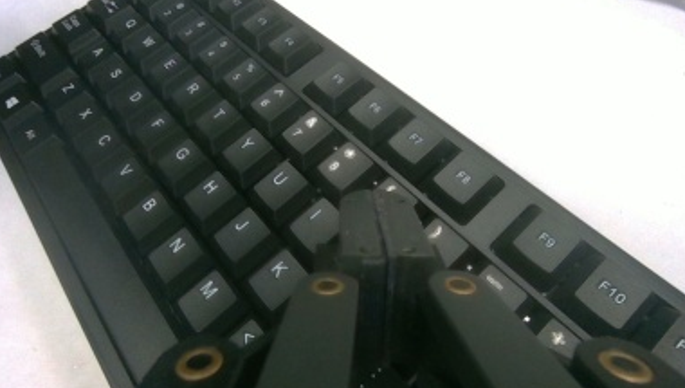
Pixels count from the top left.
<question>What's the z-distance of pixel x=372, y=13 from the camera? In centimeters, please. Digits only.</question>
<answer>19.0</answer>
<question>how much deeper in the frame is pixel x=547, y=107 than pixel x=256, y=251
In centimeters, please. Digits only.</question>
<answer>3.8</answer>
<question>the depth at pixel x=676, y=273? In centimeters, please. Digits only.</question>
<answer>12.0</answer>
<question>distance pixel x=667, y=195 and pixel x=577, y=18
In centimeters, please. Digits only.</question>
<answer>8.9</answer>
<question>Depth to pixel x=577, y=18, please. In centimeters, please. Digits only.</question>
<answer>17.4</answer>
